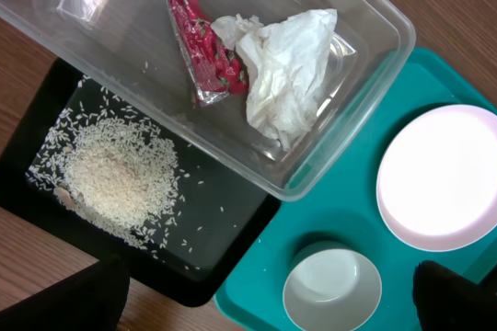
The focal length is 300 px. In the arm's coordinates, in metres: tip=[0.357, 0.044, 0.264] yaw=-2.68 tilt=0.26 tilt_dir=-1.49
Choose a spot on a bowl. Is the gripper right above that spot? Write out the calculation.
Bowl: pixel (450, 165)
Going straight down, the gripper lands at: (249, 147)
Gap right in the picture: about 0.256 m
Gap up in the picture: about -0.024 m
Picture right, in the arm's axes = (cos(yaw), sin(yaw)) = (cos(-2.68), sin(-2.68)) = (-0.895, -0.445)
Picture up, in the arm's axes = (-sin(yaw), cos(yaw)) = (0.445, -0.895)
Move = gap right * picture right + gap up * picture up = 0.256 * (-0.895, -0.445) + (-0.024) * (0.445, -0.895) = (-0.240, -0.092) m
New position = tip + move = (0.357, 0.044) + (-0.240, -0.092) = (0.117, -0.048) m
Distance to move = sqrt((-0.240)^2 + (-0.092)^2) = 0.257 m
Lined up (within 0.02 m)? 0.257 >= 0.02, so no
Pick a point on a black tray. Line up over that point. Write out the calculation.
Black tray: pixel (190, 289)
Going straight down, the gripper lands at: (249, 147)
Gap right in the picture: about -0.076 m
Gap up in the picture: about -0.184 m
Picture right, in the arm's axes = (cos(yaw), sin(yaw)) = (cos(-2.68), sin(-2.68)) = (-0.895, -0.445)
Picture up, in the arm's axes = (-sin(yaw), cos(yaw)) = (0.445, -0.895)
Move = gap right * picture right + gap up * picture up = -0.076 * (-0.895, -0.445) + (-0.184) * (0.445, -0.895) = (-0.014, 0.199) m
New position = tip + move = (0.357, 0.044) + (-0.014, 0.199) = (0.343, 0.243) m
Distance to move = sqrt((-0.014)^2 + 0.199^2) = 0.199 m
Lined up before moving (within 0.02 m)? 0.199 >= 0.02, so no
